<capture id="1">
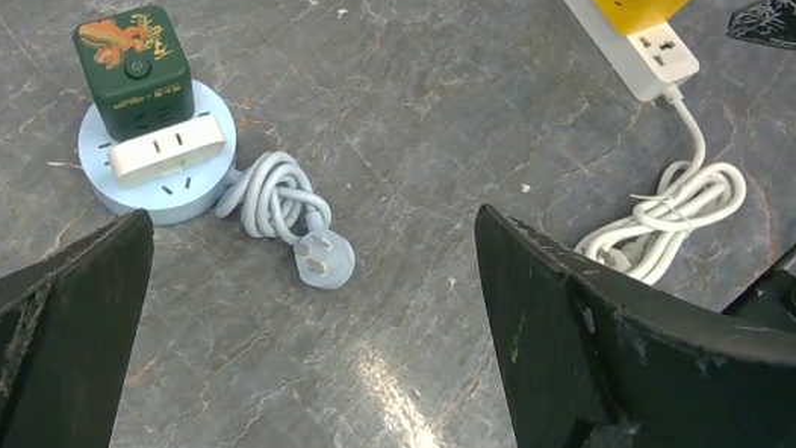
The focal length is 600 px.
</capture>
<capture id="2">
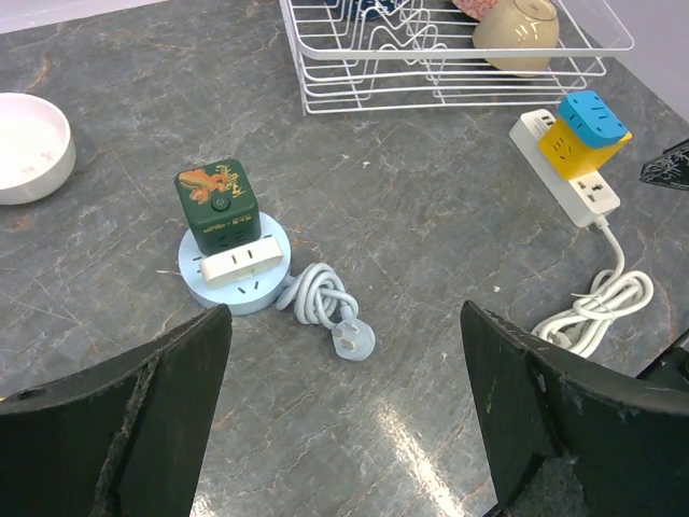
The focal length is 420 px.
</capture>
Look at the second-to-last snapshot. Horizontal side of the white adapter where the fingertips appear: right
